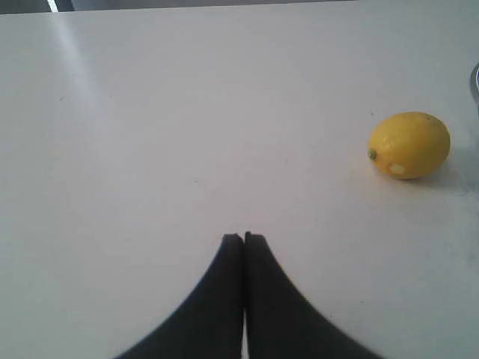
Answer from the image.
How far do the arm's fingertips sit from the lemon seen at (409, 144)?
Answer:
0.217 m
